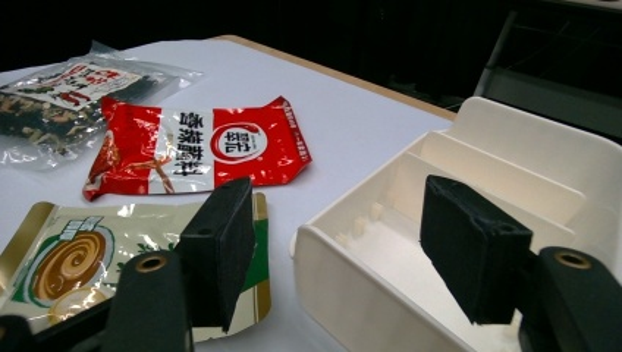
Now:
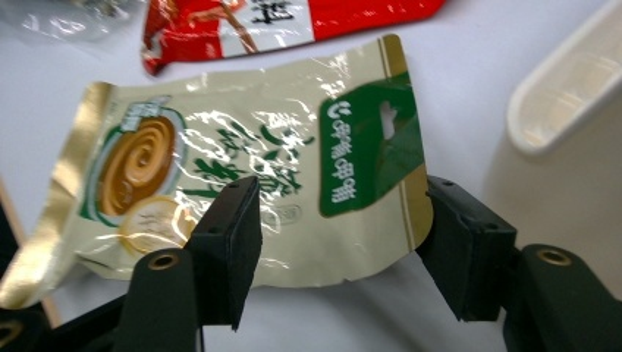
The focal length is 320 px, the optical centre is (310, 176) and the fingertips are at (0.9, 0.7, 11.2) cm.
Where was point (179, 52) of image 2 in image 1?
[114, 187]
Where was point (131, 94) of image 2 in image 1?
[70, 213]
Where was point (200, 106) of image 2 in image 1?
[126, 226]
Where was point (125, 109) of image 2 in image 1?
[65, 223]
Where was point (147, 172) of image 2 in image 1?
[79, 270]
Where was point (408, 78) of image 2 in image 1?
[267, 221]
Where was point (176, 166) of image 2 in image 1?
[102, 267]
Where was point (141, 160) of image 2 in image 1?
[75, 261]
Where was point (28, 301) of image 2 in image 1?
out of view
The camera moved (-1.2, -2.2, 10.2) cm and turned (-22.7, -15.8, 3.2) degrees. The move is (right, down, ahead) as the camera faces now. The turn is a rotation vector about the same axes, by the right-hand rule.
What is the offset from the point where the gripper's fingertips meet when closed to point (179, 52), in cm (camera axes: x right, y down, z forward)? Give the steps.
In image 1: (114, 187)
Lens distortion: small, but there's too little parallax to triangulate reliably
Depth ≈ 20.4 cm
Right of the camera = (x - centre x) * depth / focal length = (179 - 310) * 20.4 / 320 = -8.4 cm
Down from the camera = (y - centre y) * depth / focal length = (52 - 176) * 20.4 / 320 = -7.9 cm
Offset = (right, down, depth) - fingertips = (-8.4, -7.9, 20.4) - (0.9, 0.7, 11.2) = (-9.3, -8.6, 9.2) cm
Between the fingers? no
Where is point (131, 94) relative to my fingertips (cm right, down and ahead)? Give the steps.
In image 1: (70, 213)
Lens distortion: small
Without the rotation = (70, 213) rotated by (22.7, 15.8, -3.2) degrees = (182, 97)
Disparity in x = 182 - 131 = 51 px
Pixels from centre = 182 - 310 = -128 px
Depth = (focal length * move right - pixels from centre * move ahead) / disparity = (320 * (-1.2) - (-128) * 10.2) / 51 = (-384 - (-1305.6)) / 51 = 921.6 / 51 = 18.1 cm
Right of the camera = (x - centre x) * depth / focal length = (131 - 310) * 18.1 / 320 = -10.1 cm
Down from the camera = (y - centre y) * depth / focal length = (94 - 176) * 18.1 / 320 = -4.6 cm
Offset = (right, down, depth) - fingertips = (-10.1, -4.6, 18.1) - (0.9, 0.7, 11.2) = (-11.0, -5.3, 6.9) cm
Between the fingers? no
